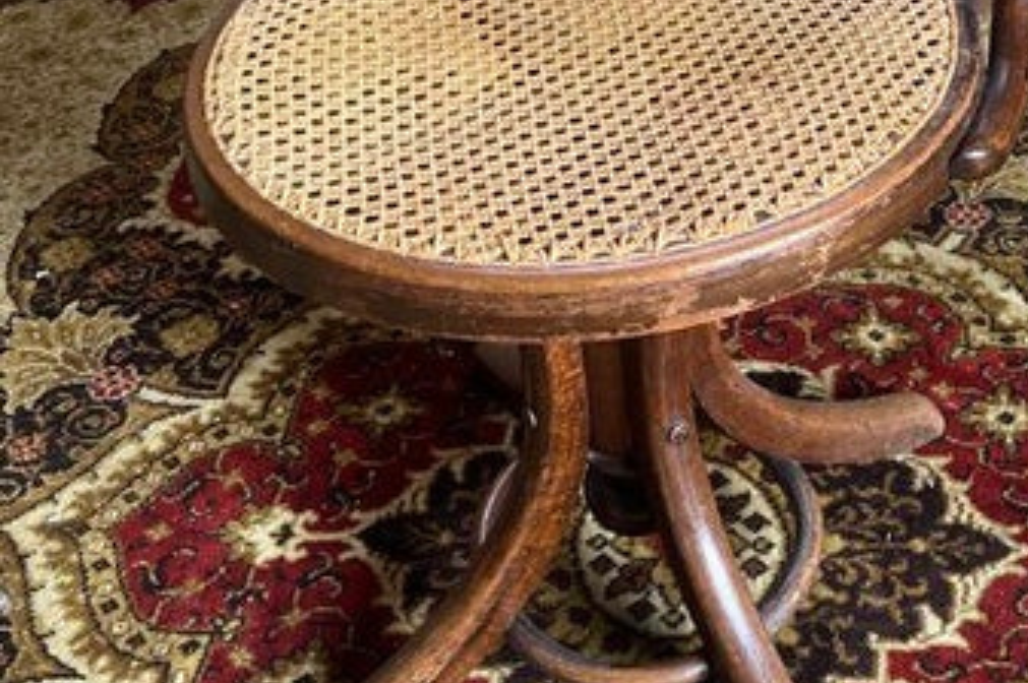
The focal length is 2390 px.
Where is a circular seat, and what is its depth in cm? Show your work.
Pixel: (581, 99)
Endpoints: (190, 141), (971, 56)
Span in the image = sqrt((971 - 190)**2 + (141 - 56)**2) = 786 px
Physical span ~ 38.6 cm
Depth = focal length * physical span / span in the image = 2390 * 38.6 / 786 = 117.4 cm
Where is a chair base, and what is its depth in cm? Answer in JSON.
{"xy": [687, 550], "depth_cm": 131.6}
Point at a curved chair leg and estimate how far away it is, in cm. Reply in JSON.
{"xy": [742, 623], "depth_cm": 132.4}
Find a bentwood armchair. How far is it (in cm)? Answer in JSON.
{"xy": [675, 7], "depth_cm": 124.2}
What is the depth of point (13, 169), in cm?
186.3
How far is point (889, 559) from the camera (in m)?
1.468
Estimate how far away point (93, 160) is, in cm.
186.6
